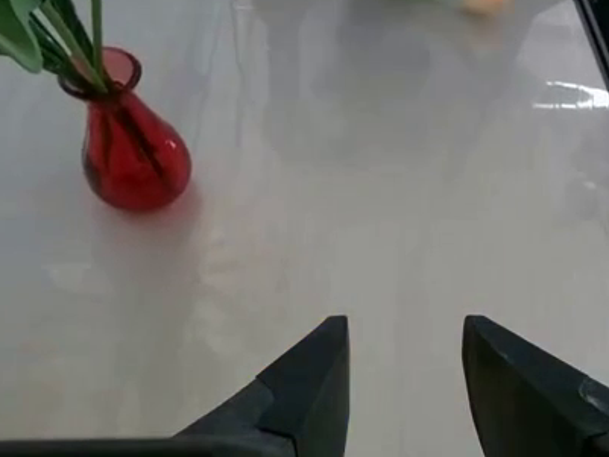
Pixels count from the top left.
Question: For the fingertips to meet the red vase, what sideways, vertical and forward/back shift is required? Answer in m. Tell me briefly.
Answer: 0.157 metres left, 0.007 metres up and 0.218 metres forward, gripper frame.

